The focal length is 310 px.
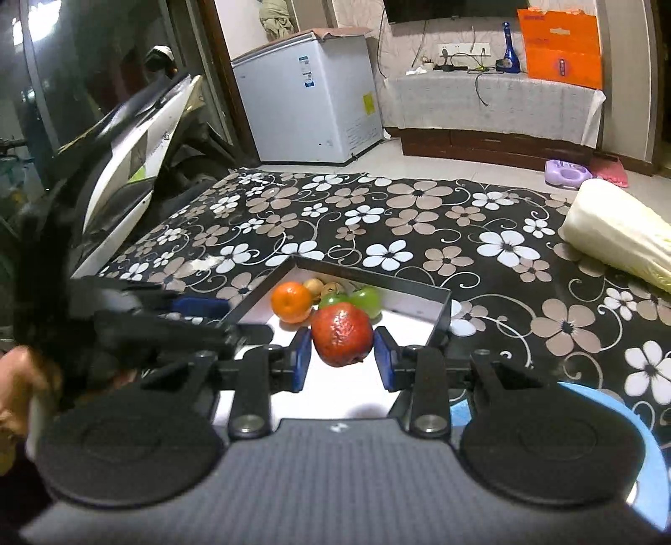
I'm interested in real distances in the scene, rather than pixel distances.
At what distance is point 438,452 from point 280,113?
2.136m

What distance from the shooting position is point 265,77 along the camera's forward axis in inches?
69.26

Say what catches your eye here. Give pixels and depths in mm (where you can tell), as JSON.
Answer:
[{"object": "cabbage", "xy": [621, 233]}, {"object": "wrinkled red fruit", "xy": [342, 333], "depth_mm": 136}, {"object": "box", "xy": [440, 308]}, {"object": "flowered cloth", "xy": [420, 218], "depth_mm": 409}]

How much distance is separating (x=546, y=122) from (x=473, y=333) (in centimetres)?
151.0

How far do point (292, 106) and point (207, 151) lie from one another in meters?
0.760

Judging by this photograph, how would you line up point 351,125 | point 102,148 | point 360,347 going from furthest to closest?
point 351,125, point 102,148, point 360,347

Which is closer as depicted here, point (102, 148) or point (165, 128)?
point (102, 148)

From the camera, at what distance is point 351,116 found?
71.84 inches

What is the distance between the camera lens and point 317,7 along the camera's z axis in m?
1.759

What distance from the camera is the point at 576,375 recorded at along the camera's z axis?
7.19 inches

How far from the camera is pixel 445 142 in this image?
1632 mm

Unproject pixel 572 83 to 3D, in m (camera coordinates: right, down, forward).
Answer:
(1.108, -0.837, 0.998)

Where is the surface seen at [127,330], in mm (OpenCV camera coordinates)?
(-108, 37, 129)

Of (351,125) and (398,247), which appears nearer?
(398,247)

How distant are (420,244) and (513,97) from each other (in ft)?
4.557

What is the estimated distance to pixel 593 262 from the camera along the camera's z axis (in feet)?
0.873

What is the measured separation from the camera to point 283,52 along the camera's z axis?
155.6 cm

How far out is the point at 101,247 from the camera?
0.853 m
